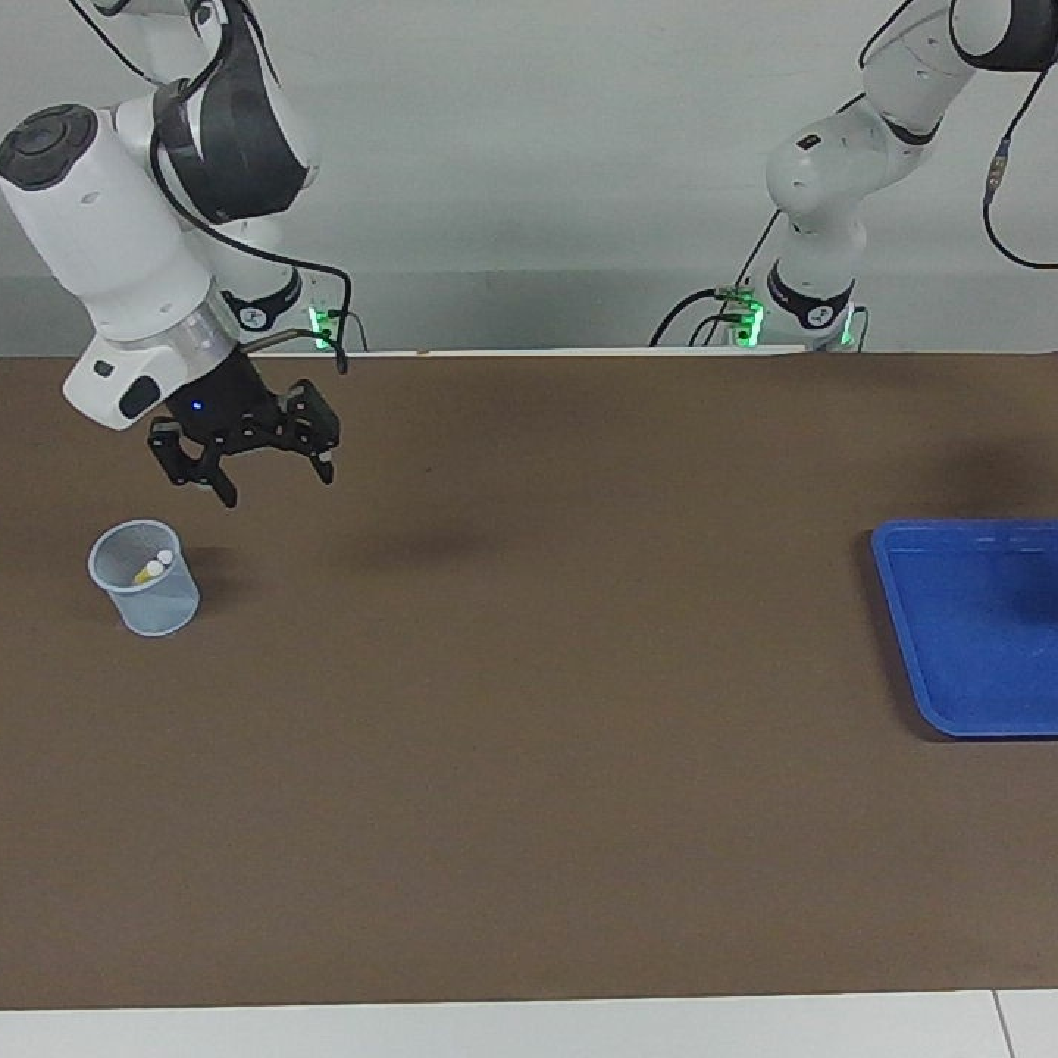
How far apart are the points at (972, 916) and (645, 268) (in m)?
1.444
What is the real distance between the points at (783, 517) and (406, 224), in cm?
109.3
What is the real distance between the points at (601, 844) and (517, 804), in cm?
8.9
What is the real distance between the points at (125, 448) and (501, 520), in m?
0.488
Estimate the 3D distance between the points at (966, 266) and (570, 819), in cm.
162.4
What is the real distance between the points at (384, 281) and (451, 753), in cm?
128.5
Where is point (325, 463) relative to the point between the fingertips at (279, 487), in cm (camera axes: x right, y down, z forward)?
4.8, -2.0, -2.6
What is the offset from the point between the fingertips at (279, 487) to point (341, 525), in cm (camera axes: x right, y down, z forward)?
0.1, 3.4, 24.8
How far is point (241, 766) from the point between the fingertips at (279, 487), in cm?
29.2
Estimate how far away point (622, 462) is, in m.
1.136
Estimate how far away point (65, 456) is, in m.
1.122
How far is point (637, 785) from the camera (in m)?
0.897
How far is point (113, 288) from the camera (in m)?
0.594
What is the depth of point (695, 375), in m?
1.226
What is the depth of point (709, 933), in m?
0.819
